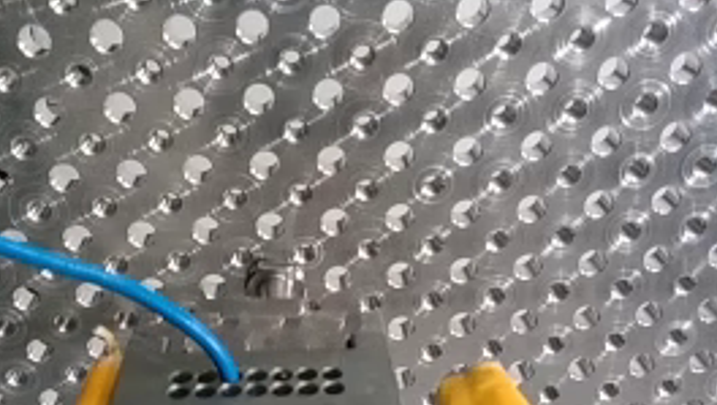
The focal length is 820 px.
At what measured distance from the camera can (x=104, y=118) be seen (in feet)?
0.768

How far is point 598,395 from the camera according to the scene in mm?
285

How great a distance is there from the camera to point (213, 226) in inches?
9.84

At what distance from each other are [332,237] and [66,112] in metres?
0.087

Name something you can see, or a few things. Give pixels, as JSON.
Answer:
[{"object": "connector", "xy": [256, 392]}]

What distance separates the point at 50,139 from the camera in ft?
0.772

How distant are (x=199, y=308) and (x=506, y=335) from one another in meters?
0.102

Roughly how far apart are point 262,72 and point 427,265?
0.080 meters

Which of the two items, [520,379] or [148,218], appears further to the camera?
[520,379]

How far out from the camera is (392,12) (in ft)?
0.753

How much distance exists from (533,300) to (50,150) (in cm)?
15.8

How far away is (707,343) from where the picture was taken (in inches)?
11.03

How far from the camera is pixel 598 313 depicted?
0.895 feet

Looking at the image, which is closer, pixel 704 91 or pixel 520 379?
pixel 704 91

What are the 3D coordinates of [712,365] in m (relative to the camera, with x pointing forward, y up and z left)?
(0.284, -0.055, -0.119)

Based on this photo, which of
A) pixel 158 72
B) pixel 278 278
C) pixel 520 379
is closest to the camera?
pixel 158 72

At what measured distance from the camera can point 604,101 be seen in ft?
0.803

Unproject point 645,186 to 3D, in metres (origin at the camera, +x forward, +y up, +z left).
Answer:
(0.256, 0.004, -0.086)
